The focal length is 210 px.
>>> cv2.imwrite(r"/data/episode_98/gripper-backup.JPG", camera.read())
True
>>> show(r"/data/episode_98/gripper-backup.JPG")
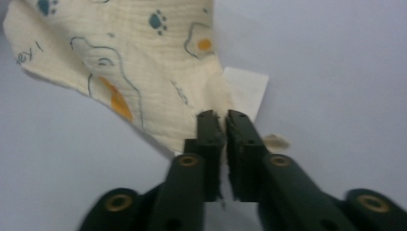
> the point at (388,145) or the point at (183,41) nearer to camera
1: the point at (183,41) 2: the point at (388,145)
2: the point at (388,145)
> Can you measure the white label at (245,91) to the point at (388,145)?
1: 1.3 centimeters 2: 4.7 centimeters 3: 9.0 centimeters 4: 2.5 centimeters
3: 9.0 centimeters
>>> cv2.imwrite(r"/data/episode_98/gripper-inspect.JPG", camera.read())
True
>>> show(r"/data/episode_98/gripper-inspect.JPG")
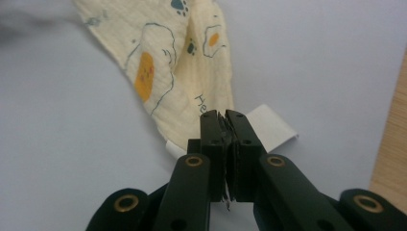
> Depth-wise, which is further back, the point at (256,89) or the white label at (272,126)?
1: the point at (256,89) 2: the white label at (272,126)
1: the point at (256,89)
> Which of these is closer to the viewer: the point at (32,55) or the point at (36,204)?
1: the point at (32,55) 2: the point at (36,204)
2: the point at (36,204)
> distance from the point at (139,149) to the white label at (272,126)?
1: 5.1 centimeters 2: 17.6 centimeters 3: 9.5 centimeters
3: 9.5 centimeters
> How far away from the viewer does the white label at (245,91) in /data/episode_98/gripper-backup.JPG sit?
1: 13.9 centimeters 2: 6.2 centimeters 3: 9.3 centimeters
1: 13.9 centimeters
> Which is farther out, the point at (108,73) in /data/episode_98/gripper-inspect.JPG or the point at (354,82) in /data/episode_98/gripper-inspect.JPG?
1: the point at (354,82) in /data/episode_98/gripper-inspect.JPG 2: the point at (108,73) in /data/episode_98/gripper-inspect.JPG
2: the point at (108,73) in /data/episode_98/gripper-inspect.JPG
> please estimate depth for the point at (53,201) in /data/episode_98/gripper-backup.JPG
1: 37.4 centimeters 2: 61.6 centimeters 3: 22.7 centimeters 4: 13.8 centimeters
4: 13.8 centimeters
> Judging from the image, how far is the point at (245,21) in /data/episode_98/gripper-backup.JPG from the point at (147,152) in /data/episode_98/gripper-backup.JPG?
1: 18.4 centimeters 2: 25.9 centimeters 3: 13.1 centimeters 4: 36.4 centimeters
3: 13.1 centimeters
